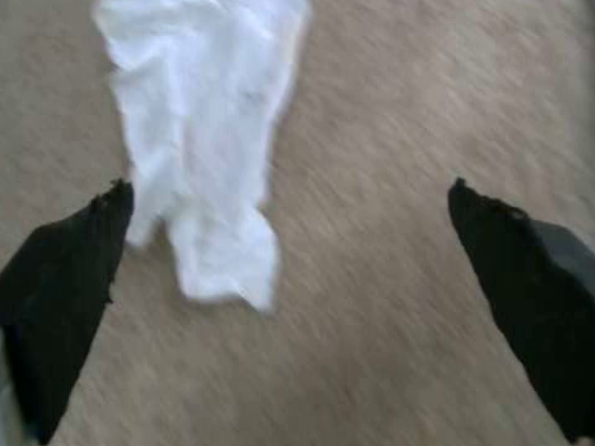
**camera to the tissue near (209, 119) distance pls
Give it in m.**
0.175 m, roughly.

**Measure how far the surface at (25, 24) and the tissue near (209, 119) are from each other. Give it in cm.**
That's roughly 13.6 cm.

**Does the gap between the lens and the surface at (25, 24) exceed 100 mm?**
yes

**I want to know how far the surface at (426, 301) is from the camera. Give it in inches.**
The camera is 6.2 in from the surface at (426, 301).

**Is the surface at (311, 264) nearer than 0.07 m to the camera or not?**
no

